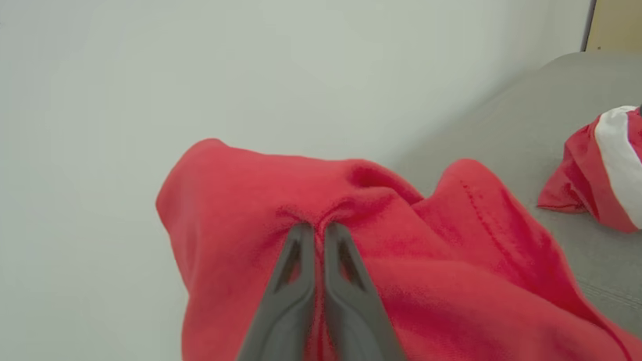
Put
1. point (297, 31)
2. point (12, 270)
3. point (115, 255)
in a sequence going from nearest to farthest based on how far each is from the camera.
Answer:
point (12, 270), point (115, 255), point (297, 31)

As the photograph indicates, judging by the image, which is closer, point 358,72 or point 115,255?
point 115,255

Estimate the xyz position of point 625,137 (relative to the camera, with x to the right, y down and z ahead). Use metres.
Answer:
(0.295, -0.041, 0.360)

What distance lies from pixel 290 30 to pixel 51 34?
0.28 metres

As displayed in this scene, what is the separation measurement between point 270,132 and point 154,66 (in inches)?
7.08

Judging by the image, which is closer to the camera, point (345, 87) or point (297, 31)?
point (297, 31)

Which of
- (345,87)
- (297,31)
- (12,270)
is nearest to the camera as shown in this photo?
(12,270)

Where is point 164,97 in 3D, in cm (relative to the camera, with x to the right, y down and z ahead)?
(-16.7, -8.9, 40.9)

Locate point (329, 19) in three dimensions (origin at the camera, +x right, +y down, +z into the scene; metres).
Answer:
(0.012, -0.231, 0.550)

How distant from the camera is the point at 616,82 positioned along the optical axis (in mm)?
760

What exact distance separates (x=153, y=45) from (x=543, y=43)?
4.014 feet

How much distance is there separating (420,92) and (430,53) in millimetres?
78

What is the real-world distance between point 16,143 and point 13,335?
0.635 feet

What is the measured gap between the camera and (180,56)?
0.41 meters

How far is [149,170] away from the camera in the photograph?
42.1cm

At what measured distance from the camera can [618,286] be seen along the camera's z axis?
354mm

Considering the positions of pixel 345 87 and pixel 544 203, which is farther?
pixel 345 87

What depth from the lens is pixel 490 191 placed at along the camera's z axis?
0.481 feet

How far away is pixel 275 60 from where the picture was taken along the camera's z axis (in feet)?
1.65

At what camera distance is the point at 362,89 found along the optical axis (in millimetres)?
648

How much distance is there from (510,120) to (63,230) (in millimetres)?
651

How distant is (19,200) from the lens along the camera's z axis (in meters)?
0.34

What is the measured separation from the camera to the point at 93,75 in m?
0.35
